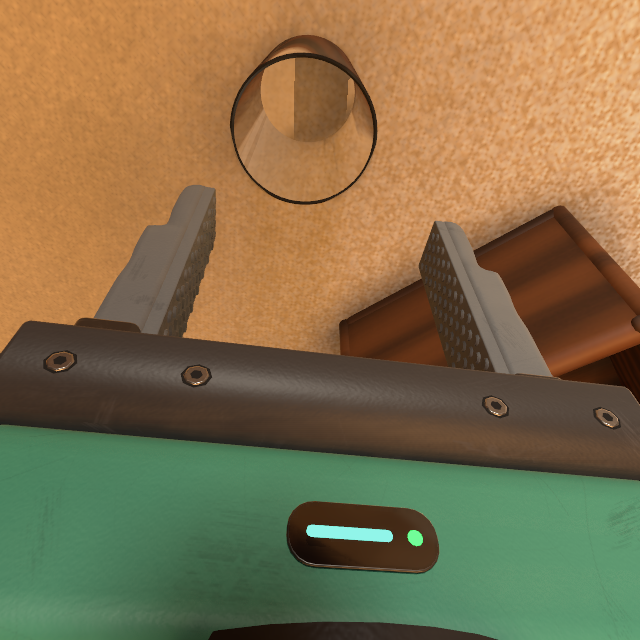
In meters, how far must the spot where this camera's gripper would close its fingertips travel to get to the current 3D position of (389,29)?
0.18

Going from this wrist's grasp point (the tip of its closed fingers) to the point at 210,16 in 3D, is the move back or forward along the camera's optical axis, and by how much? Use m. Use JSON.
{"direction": "forward", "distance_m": 0.105}

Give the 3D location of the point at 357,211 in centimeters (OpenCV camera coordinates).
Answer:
(2.9, -8.3, 34.6)

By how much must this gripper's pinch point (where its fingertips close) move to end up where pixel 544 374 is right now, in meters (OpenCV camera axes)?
(0.051, 0.045, -0.056)

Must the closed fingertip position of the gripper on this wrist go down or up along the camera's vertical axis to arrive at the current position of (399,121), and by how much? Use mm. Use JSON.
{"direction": "up", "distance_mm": 101}

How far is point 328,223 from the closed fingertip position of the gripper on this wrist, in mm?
196

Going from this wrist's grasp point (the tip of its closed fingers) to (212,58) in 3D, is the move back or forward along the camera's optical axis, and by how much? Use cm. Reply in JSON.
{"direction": "forward", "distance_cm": 11.9}

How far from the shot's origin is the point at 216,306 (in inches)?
15.97

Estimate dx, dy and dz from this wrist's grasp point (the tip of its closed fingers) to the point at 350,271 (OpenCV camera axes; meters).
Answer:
(0.024, -0.008, 0.220)

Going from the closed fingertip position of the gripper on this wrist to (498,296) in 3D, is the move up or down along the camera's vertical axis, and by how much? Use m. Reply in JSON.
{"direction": "down", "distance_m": 0.026}

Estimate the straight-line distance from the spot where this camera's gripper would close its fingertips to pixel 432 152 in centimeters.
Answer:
19.4

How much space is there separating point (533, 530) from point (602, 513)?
0.01 meters

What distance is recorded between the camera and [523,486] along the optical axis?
6.6 centimetres

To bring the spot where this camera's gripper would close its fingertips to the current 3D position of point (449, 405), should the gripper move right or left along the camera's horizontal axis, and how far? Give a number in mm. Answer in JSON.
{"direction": "right", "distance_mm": 21}

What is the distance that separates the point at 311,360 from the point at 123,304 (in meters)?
0.05

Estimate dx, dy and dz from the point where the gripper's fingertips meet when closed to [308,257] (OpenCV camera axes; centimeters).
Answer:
(-1.1, -1.9, 21.1)

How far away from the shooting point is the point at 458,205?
1.126 ft

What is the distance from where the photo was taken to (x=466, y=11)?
26.5 centimetres

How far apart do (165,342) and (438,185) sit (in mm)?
298

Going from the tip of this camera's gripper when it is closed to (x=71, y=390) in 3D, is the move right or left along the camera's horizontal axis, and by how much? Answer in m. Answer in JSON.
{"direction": "left", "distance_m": 0.038}
